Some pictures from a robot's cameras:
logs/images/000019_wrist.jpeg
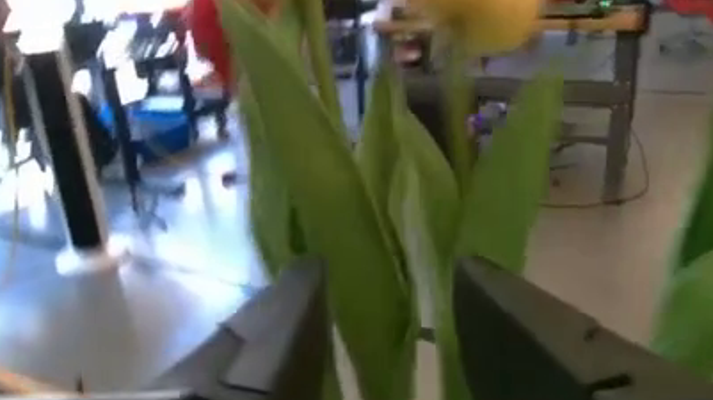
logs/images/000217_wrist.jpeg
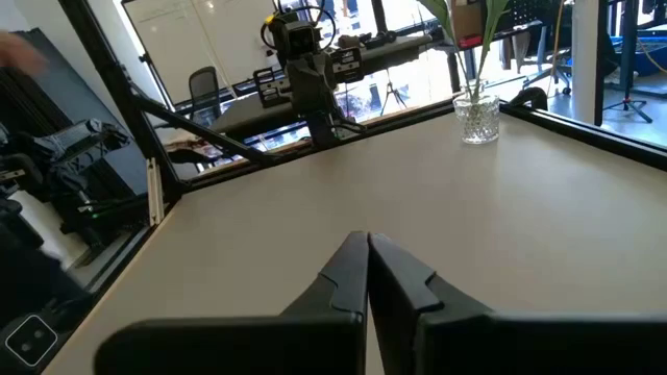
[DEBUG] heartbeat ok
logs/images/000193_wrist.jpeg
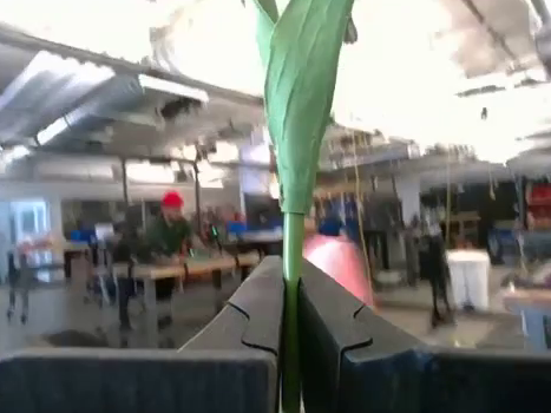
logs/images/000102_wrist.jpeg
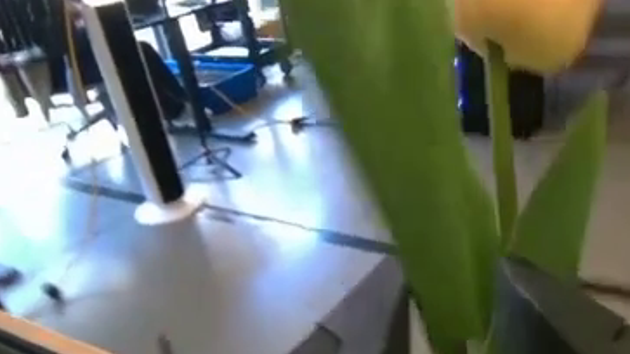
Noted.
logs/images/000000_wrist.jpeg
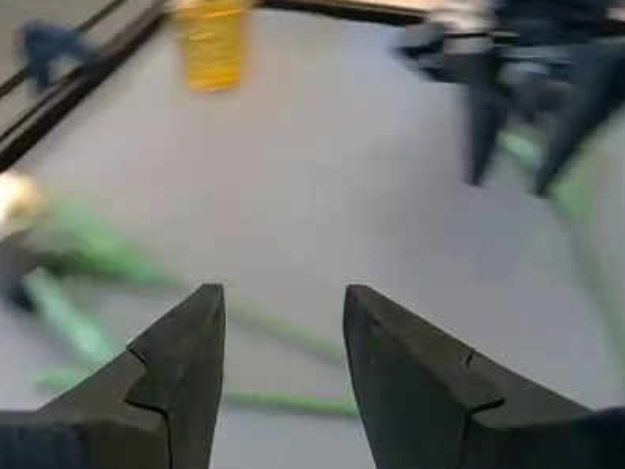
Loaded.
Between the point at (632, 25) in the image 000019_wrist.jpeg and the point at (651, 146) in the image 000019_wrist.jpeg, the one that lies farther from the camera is the point at (651, 146) in the image 000019_wrist.jpeg.
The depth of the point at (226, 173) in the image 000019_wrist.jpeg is 3.52 m.
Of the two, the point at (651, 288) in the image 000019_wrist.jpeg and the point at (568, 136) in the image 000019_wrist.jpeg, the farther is the point at (568, 136) in the image 000019_wrist.jpeg.
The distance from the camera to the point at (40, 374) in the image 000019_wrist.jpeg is 1.85 m.
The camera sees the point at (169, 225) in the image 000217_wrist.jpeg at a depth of 0.63 m.
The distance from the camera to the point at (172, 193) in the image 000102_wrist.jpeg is 2.74 m.
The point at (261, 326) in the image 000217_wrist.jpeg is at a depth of 0.03 m.
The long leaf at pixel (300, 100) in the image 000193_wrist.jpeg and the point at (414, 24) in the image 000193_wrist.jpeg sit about 4.65 m from each other.
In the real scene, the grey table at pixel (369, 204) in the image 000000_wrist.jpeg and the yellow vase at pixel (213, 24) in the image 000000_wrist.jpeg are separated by 0.20 m, point to point.
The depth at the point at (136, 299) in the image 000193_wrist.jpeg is 3.63 m.
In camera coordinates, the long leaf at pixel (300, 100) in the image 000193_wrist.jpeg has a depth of 0.09 m.
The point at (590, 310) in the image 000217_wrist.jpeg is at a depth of 0.25 m.
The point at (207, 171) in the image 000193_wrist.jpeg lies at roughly 5.09 m from the camera.
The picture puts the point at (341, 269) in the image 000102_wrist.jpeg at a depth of 2.08 m.
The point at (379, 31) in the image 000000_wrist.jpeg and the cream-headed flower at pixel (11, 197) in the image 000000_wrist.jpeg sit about 0.40 m from each other.
